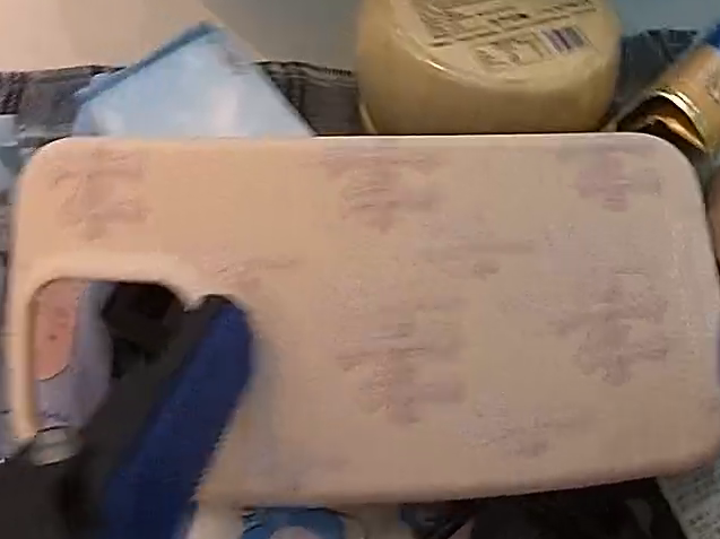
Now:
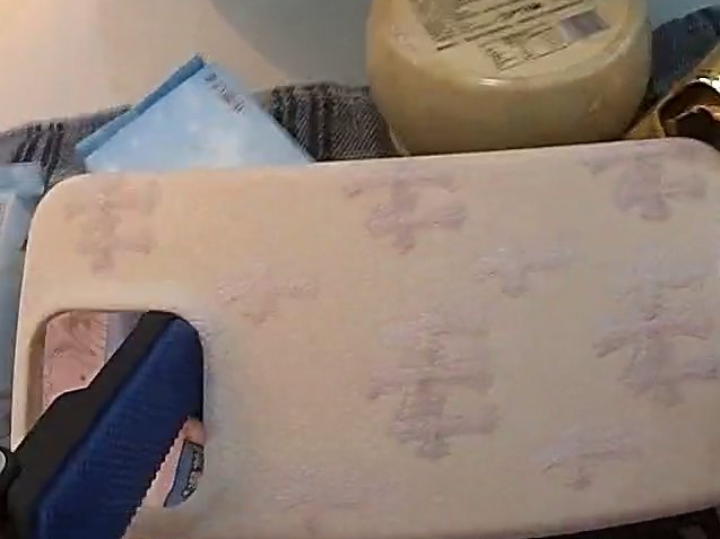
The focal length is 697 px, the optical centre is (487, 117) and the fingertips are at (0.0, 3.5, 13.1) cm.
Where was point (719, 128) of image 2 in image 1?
[675, 136]
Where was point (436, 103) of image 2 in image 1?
[430, 95]
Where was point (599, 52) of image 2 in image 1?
[579, 65]
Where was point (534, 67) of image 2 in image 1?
[520, 72]
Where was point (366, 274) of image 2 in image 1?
[347, 249]
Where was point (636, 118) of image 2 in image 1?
[601, 124]
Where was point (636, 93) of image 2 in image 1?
[605, 103]
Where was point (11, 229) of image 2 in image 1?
out of view
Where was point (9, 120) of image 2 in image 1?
out of view
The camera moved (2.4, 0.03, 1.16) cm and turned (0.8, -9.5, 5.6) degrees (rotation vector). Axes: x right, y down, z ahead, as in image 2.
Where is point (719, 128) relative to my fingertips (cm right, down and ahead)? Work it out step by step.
In image 1: (675, 136)
Lens distortion: small
Without the rotation = (675, 136) rotated by (-0.8, 9.5, -5.6) degrees = (807, 122)
Parallax in x = 807 - 719 = 88 px
Pixels from centre = 807 - 487 = 320 px
Depth = (focal length · move right - pixels from centre · move ahead) / parallax = (697 · 2.4 - 320 · 1.16) / 88 = (1672.8 - 371.2) / 88 = 1301.6 / 88 = 14.8 cm
Right of the camera ≈ 5.1 cm
Down from the camera ≈ 0.2 cm
From the fingertips = (right, down, depth) - fingertips = (5.1, 0.2, 14.8) - (0.0, 3.5, 13.1) = (5.1, -3.3, 1.7) cm
Would the fingertips close on that exact spot? no
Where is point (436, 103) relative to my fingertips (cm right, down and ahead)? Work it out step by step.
In image 1: (430, 95)
Lens distortion: small
Without the rotation = (430, 95) rotated by (-0.8, 9.5, -5.6) degrees = (544, 105)
Parallax in x = 544 - 436 = 108 px
Pixels from centre = 544 - 487 = 57 px
Depth = (focal length · move right - pixels from centre · move ahead) / parallax = (697 · 2.4 - 57 · 1.16) / 108 = (1672.8 - 66.12) / 108 = 1606.68 / 108 = 14.9 cm
Right of the camera = (x - centre x) · depth / focal length = (436 - 487) · 14.9 / 697 = -1.1 cm
Down from the camera = (y - centre y) · depth / focal length = (103 - 117) · 14.9 / 697 = -0.3 cm
From the fingertips = (right, down, depth) - fingertips = (-1.1, -0.3, 14.9) - (0.0, 3.5, 13.1) = (-1.1, -3.8, 1.8) cm
Would the fingertips close on that exact spot? no
